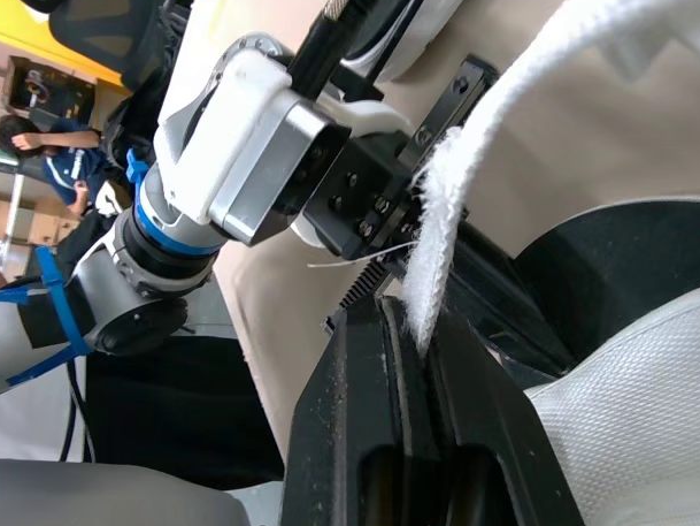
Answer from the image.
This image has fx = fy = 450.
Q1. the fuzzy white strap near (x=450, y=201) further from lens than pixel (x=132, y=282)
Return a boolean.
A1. false

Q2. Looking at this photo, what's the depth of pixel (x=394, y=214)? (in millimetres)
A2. 148 millimetres

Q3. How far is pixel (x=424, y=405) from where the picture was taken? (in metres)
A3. 0.063 metres

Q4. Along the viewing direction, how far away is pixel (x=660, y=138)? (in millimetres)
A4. 154 millimetres

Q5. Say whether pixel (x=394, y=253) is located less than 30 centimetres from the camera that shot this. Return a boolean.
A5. true

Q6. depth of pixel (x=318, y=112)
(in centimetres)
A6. 11.5 centimetres

